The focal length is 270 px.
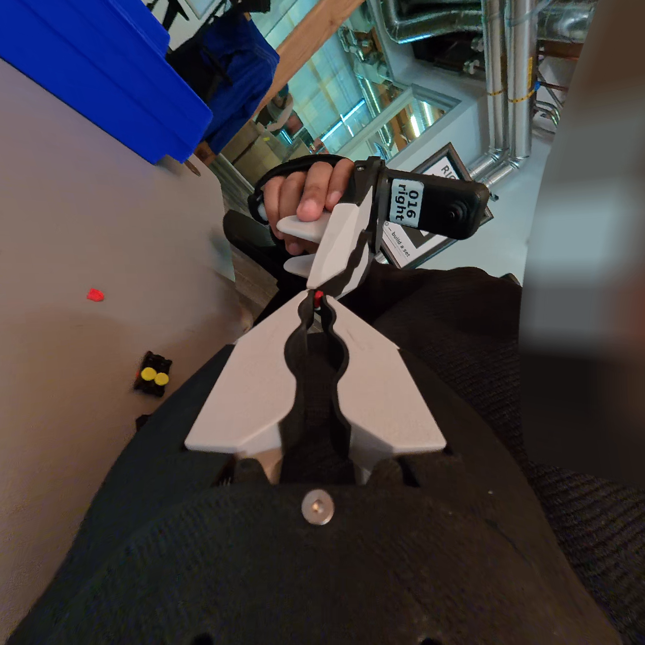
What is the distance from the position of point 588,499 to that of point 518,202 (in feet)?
10.88

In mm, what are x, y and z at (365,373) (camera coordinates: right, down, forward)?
(13, 16, 85)

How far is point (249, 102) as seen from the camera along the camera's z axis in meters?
1.71

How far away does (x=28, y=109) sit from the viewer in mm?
222

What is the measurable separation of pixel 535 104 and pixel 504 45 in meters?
0.71

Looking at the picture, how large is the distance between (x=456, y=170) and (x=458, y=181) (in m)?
0.69

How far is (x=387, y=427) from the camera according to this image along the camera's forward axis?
0.225 feet

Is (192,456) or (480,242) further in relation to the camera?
(480,242)

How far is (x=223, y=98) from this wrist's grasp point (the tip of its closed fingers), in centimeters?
209.3

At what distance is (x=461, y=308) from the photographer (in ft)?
1.10

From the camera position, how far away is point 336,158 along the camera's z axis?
0.726 ft

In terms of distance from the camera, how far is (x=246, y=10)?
1112 millimetres

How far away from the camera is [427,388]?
0.08 metres

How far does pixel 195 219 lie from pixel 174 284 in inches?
5.95

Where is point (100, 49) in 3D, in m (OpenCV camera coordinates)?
(-0.199, -0.244, 0.243)

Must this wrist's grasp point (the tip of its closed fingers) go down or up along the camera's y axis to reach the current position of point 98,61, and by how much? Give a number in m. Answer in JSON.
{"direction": "up", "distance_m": 0.225}

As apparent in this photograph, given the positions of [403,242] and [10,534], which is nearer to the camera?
[10,534]

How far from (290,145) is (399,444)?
5193mm

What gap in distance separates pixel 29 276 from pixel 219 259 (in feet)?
0.68

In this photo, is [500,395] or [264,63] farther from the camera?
[264,63]

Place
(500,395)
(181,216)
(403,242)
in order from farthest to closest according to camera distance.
(403,242)
(181,216)
(500,395)

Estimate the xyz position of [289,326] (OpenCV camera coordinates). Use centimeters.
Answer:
(-1.3, 0.1, 10.6)

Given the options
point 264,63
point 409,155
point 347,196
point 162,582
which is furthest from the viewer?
point 409,155

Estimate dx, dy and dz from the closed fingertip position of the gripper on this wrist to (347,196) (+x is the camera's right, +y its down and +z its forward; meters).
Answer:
(0.016, -0.069, 0.027)

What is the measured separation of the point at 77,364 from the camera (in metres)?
0.14

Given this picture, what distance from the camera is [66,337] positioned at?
0.15 m

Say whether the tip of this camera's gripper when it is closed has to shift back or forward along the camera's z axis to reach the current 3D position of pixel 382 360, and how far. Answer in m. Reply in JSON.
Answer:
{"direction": "back", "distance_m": 0.062}
